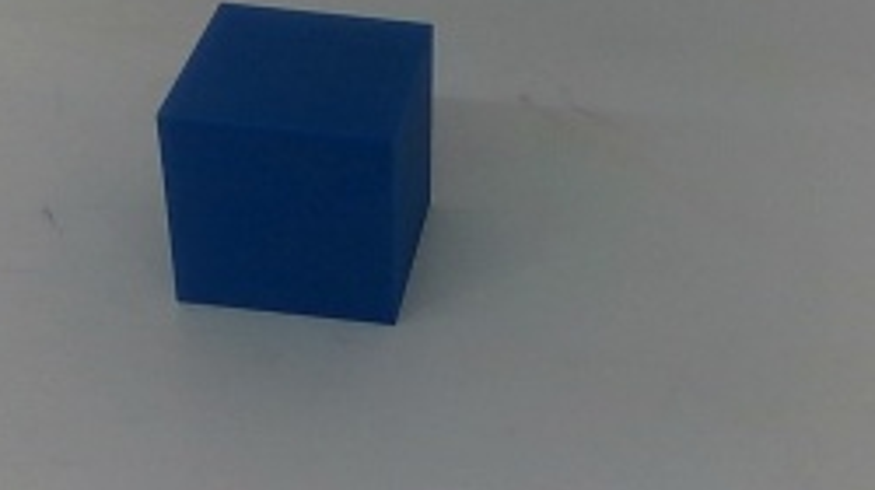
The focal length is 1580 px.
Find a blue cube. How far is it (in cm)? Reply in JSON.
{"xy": [299, 155], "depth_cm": 34.2}
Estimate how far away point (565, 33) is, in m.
0.485
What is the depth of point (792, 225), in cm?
41.3
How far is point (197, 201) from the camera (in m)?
0.352
